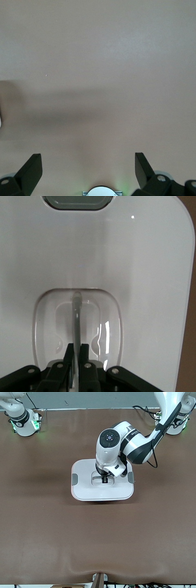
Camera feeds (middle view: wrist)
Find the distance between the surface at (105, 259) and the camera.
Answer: approximately 16.0 centimeters
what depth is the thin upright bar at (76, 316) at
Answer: approximately 16.4 centimeters
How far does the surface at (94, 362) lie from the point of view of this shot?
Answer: approximately 13.2 centimeters
